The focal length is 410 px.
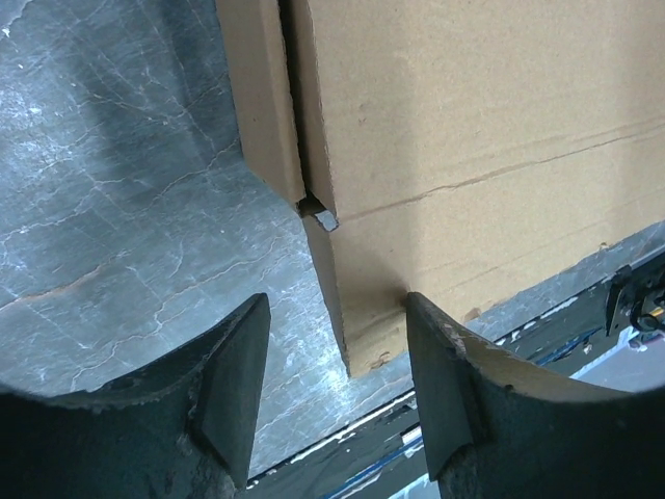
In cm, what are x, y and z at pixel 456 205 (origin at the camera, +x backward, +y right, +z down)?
(-14.3, 4.2, -1.5)

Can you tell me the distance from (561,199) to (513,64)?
68mm

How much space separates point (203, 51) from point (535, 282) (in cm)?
17.3

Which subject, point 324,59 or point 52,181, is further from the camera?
point 52,181

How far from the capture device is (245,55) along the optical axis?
0.435 ft

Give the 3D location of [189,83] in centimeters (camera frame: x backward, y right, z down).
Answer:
(-16.1, -6.0, -6.6)

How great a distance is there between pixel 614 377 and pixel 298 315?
467 millimetres

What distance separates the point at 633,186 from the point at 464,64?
134 millimetres

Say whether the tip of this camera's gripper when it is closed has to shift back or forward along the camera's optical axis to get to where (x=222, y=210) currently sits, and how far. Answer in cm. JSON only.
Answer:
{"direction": "forward", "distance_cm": 3.9}

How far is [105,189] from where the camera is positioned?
16.2 cm

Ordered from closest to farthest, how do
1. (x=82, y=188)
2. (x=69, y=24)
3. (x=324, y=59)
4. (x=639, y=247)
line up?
(x=324, y=59)
(x=69, y=24)
(x=82, y=188)
(x=639, y=247)

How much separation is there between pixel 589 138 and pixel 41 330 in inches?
9.70

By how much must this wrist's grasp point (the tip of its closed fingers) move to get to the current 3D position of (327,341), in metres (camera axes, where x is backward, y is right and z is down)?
(-0.104, -0.005, 0.039)

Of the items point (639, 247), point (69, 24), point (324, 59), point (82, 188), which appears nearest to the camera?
point (324, 59)

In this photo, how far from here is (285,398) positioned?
25.6 centimetres

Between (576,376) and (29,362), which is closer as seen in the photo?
(29,362)

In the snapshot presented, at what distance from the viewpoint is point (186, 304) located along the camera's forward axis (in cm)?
19.9

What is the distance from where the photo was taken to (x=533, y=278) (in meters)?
0.183

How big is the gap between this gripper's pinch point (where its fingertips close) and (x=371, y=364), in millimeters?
27

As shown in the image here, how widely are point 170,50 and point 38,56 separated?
1.68 inches

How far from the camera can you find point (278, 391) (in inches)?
9.90

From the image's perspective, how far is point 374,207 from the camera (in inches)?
4.96

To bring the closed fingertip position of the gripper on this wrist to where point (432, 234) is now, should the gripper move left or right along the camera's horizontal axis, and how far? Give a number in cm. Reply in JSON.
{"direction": "right", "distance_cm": 3.5}

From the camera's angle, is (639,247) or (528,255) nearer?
(528,255)

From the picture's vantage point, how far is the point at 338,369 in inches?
10.56

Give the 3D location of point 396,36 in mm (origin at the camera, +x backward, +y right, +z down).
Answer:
(-111, 16, -58)

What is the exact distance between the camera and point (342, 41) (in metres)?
0.103
